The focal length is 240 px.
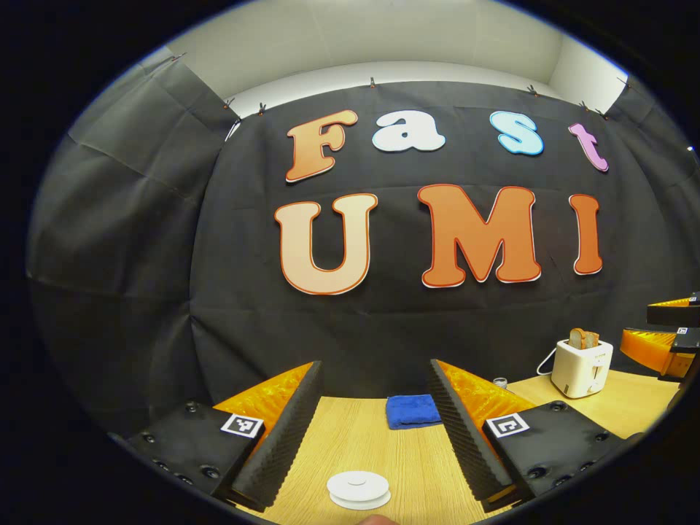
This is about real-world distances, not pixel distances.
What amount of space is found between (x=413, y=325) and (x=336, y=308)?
0.708ft

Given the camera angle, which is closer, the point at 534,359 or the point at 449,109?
the point at 534,359

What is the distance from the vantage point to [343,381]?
0.614 metres

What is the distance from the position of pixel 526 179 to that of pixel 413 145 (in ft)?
1.270

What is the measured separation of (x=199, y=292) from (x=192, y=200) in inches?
14.73

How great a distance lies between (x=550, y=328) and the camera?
0.478 metres

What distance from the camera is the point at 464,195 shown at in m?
0.566

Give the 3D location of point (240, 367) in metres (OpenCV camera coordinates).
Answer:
(-0.371, 0.390, 0.642)

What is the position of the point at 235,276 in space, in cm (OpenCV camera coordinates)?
(-36.6, 4.9, 68.2)

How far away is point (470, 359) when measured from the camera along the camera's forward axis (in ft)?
1.796

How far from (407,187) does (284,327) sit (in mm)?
583

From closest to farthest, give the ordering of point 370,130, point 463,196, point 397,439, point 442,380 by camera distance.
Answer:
point 442,380
point 397,439
point 463,196
point 370,130

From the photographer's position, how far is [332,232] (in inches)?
25.78

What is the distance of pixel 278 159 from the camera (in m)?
0.739

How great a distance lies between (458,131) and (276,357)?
3.340ft

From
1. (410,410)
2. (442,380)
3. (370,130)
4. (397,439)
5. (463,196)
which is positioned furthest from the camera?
(370,130)

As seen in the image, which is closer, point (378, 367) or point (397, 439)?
point (397, 439)

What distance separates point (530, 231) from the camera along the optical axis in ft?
1.672

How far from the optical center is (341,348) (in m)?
0.621

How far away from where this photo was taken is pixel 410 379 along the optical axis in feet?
1.915

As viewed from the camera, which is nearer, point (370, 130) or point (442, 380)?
point (442, 380)

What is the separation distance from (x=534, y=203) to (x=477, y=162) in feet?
0.747

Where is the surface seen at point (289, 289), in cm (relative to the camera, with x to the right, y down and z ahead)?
(-17.6, 8.7, 66.0)
